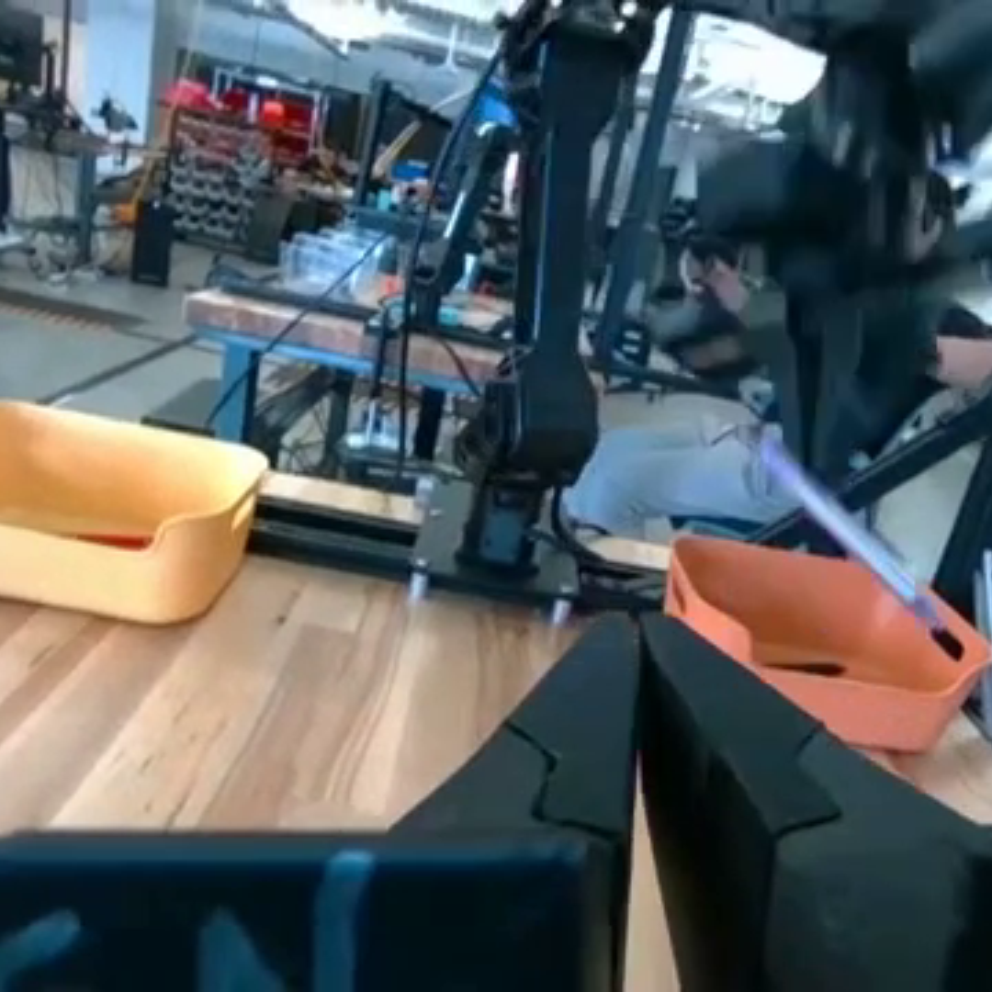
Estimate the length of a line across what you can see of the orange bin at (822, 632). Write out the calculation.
True size ~ 20.0 cm
Edges: (705, 537), (952, 713)
Apparent size = sqrt((952 - 705)**2 + (713 - 537)**2) = 303 px
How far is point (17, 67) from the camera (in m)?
4.261
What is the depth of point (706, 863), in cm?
7.5
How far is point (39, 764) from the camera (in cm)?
40.1
